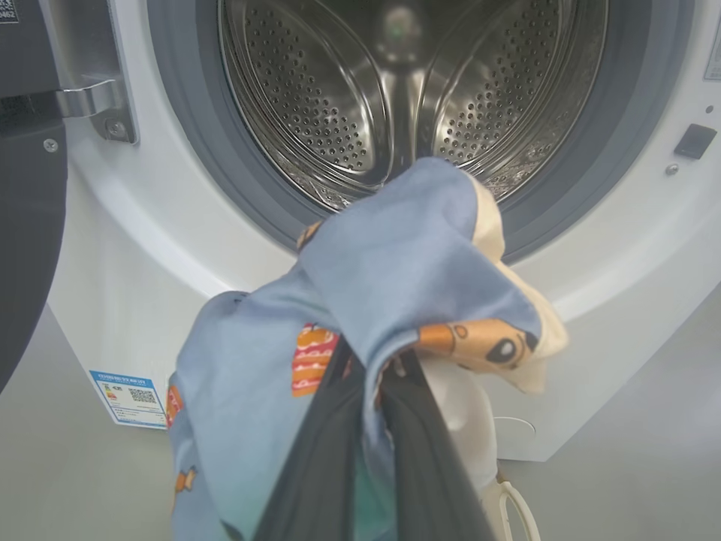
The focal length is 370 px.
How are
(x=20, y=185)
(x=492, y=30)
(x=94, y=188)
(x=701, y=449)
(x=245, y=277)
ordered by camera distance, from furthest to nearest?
(x=701, y=449) → (x=492, y=30) → (x=245, y=277) → (x=94, y=188) → (x=20, y=185)

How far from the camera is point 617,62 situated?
0.227 meters

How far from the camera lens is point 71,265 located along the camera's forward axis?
0.305 m

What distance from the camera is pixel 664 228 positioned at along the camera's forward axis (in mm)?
271

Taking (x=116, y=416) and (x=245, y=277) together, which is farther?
(x=116, y=416)

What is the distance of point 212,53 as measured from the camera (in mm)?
224

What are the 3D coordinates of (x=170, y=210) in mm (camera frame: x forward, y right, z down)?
(283, -141, -45)

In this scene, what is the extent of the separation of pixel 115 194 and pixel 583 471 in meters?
0.649

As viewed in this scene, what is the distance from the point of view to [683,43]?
202mm

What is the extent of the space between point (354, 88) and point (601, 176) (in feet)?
1.156

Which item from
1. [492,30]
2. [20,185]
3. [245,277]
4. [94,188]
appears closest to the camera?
[20,185]

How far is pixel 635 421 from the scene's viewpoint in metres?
0.591

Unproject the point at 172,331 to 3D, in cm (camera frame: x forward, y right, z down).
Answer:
(34.6, -16.9, 5.6)

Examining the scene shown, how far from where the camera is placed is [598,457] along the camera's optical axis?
53.4 cm

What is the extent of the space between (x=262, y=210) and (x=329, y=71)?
293 millimetres

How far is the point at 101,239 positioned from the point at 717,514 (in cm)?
82.0

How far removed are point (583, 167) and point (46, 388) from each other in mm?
663

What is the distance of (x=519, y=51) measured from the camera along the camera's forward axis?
0.441m

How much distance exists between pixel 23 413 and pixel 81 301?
10.69 inches

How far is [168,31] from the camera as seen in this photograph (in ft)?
0.687

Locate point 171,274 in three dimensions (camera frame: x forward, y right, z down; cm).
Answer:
(30.4, -15.0, 0.4)

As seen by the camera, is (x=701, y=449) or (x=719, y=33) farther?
(x=701, y=449)

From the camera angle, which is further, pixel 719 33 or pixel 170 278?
pixel 170 278
